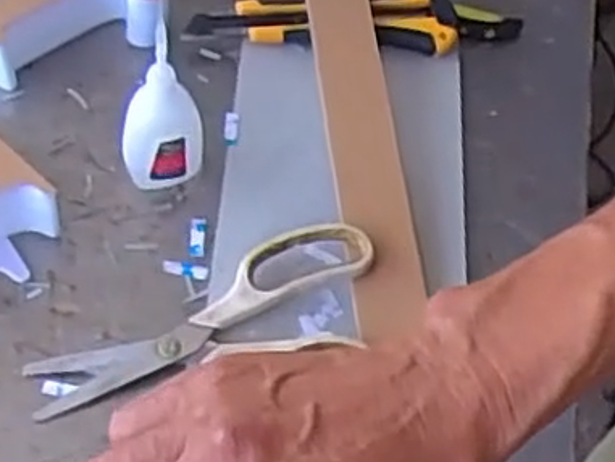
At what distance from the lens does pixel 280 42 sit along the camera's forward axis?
656mm

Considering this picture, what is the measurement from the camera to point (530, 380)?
331 mm

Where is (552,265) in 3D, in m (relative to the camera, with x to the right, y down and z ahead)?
(0.080, 0.011, 0.350)

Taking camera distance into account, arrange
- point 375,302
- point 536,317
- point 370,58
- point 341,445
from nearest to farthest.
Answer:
point 341,445, point 536,317, point 375,302, point 370,58

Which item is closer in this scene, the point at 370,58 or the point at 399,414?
the point at 399,414

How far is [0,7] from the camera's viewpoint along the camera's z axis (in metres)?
0.603

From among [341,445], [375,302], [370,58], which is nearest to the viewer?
[341,445]

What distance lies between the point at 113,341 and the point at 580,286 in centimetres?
27.1

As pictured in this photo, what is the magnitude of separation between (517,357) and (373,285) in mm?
225

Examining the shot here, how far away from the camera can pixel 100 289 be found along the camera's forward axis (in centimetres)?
55.2

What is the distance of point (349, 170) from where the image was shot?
0.589m

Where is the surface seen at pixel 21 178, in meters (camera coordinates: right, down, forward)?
(-0.147, -0.027, 0.535)

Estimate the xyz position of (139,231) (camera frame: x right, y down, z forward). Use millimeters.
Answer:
(-93, 0, 576)

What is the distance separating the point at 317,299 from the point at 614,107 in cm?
126.5

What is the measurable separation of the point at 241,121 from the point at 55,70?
118 mm

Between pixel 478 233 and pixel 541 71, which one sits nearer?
pixel 478 233

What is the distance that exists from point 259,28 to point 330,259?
168 mm

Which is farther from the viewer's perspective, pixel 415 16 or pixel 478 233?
pixel 415 16

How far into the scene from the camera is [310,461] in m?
0.303

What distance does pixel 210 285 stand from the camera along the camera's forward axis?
1.840 feet

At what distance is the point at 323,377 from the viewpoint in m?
0.330

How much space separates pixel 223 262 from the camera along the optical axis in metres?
0.567

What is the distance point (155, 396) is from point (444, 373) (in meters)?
0.094
